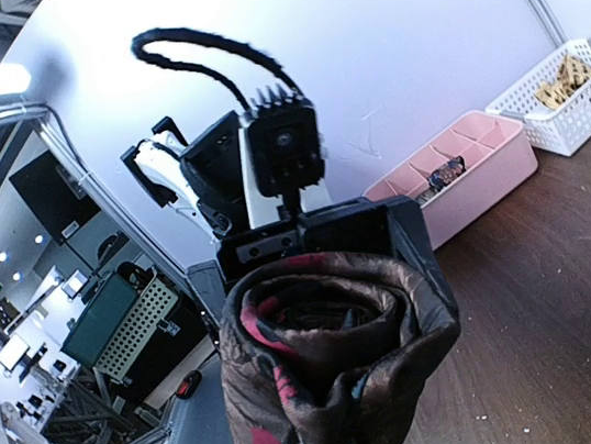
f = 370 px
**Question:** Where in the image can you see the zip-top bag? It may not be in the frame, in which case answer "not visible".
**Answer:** not visible

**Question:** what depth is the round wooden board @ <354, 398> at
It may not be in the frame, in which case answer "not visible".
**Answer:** not visible

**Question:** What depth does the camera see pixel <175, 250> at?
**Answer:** 32.8 inches

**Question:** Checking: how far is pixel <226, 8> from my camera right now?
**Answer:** 25.6 inches

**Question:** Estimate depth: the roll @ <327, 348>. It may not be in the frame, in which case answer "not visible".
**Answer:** 3.5 inches

